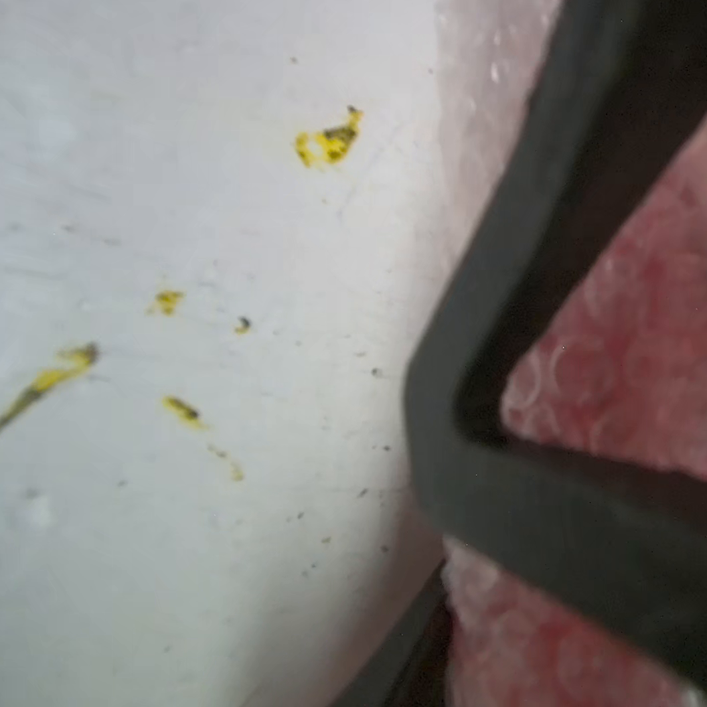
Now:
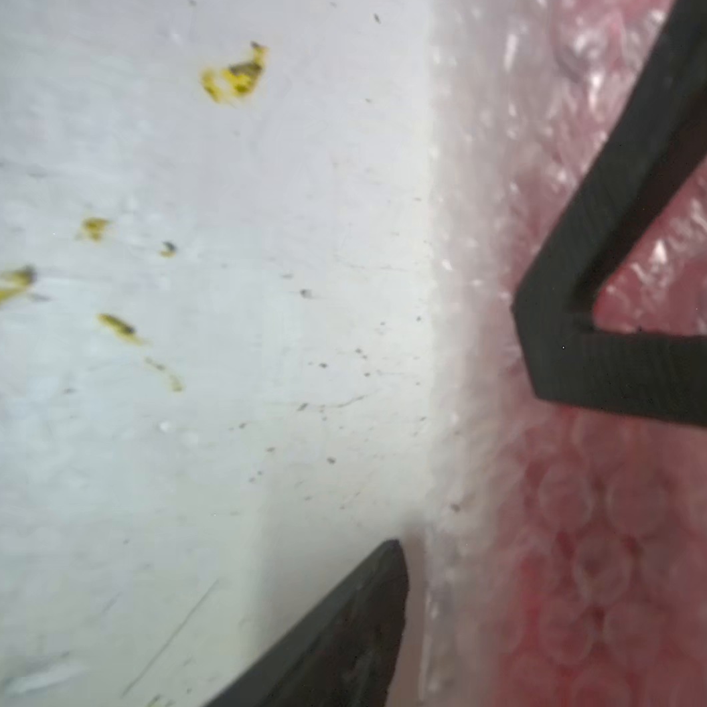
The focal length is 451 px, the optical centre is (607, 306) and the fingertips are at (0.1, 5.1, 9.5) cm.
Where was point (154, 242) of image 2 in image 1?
[229, 317]
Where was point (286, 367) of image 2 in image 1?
[350, 451]
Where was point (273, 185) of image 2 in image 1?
[355, 257]
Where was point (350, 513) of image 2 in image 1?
[396, 604]
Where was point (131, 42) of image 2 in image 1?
[229, 101]
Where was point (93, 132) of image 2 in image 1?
[179, 195]
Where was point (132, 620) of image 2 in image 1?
out of view
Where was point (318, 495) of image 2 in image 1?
[368, 586]
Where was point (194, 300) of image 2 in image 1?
[264, 381]
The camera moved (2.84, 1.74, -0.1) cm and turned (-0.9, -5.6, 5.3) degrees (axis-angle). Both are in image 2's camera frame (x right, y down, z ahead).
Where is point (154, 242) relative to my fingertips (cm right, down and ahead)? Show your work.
Match in image 1: (229, 317)
Lens distortion: small
Corrected for the turn = (229, 317) rotated by (0.9, 5.6, -5.3) degrees = (301, 340)
Parallax in x = 301 - 154 = 147 px
Pixels from centre = 301 - 607 = -306 px
Depth = (focal length * move right - pixels from centre * move ahead) / parallax = (451 * 2.84 - (-306) * (-0.1)) / 147 = (1280.84 - 30.6) / 147 = 1250.24 / 147 = 8.5 cm
Right of the camera = (x - centre x) * depth / focal length = (154 - 607) * 8.5 / 451 = -8.5 cm
Down from the camera = (y - centre y) * depth / focal length = (242 - 306) * 8.5 / 451 = -1.2 cm
From the fingertips = (right, down, depth) - fingertips = (-8.5, -1.2, 8.5) - (0.1, 5.1, 9.5) = (-8.6, -6.3, -1.0) cm
Between the fingers? no
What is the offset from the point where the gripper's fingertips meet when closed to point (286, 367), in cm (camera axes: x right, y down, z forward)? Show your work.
Match in image 1: (350, 451)
Lens distortion: small
Corrected for the turn = (350, 451) rotated by (0.9, 5.6, -5.3) degrees = (420, 457)
Parallax in x = 420 - 286 = 134 px
Pixels from centre = 420 - 607 = -187 px
Depth = (focal length * move right - pixels from centre * move ahead) / parallax = (451 * 2.84 - (-187) * (-0.1)) / 134 = (1280.84 - 18.7) / 134 = 1262.14 / 134 = 9.4 cm
Right of the camera = (x - centre x) * depth / focal length = (286 - 607) * 9.4 / 451 = -6.7 cm
Down from the camera = (y - centre y) * depth / focal length = (367 - 306) * 9.4 / 451 = 1.3 cm
From the fingertips = (right, down, depth) - fingertips = (-6.7, 1.3, 9.4) - (0.1, 5.1, 9.5) = (-6.8, -3.8, -0.1) cm
Between the fingers? no
